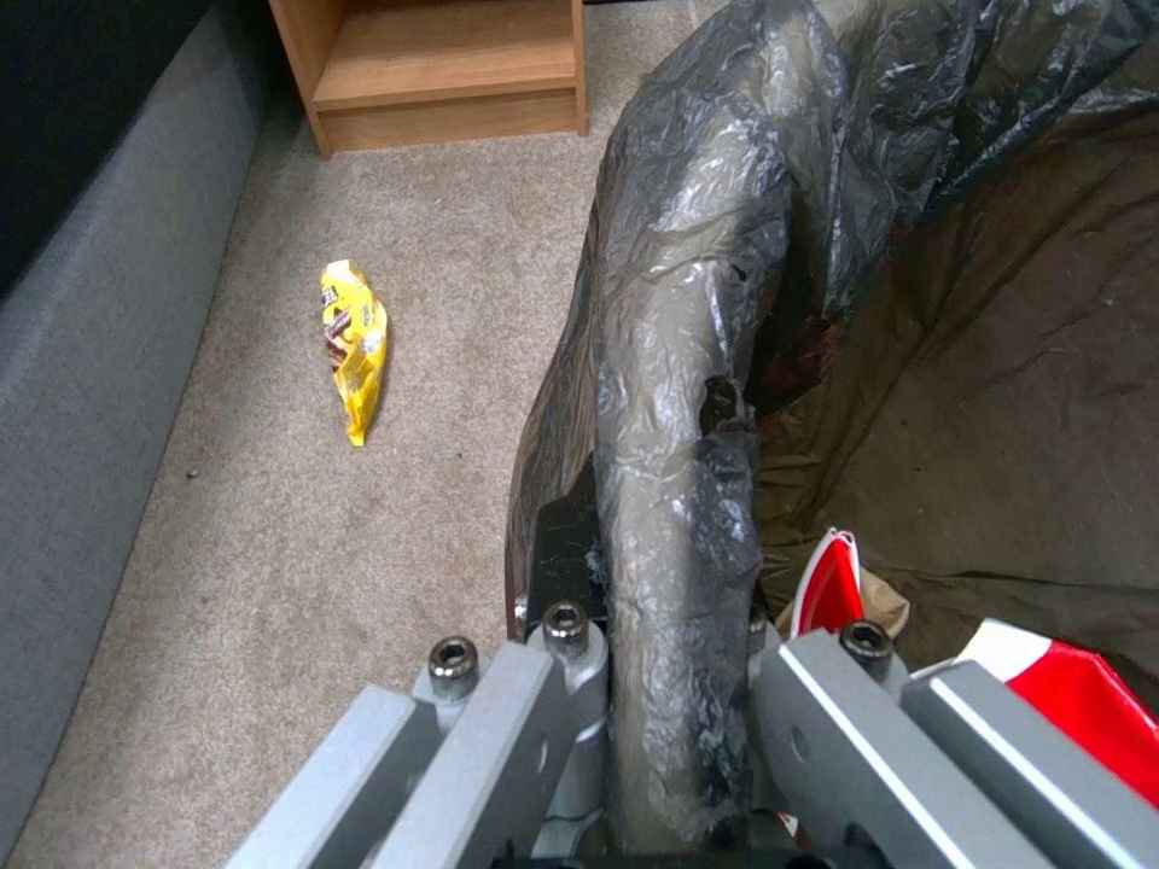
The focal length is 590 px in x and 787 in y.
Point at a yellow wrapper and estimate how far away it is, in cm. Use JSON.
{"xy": [353, 350], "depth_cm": 63.6}
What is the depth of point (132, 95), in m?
0.60
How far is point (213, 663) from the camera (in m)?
0.52
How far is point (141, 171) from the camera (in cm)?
61.0
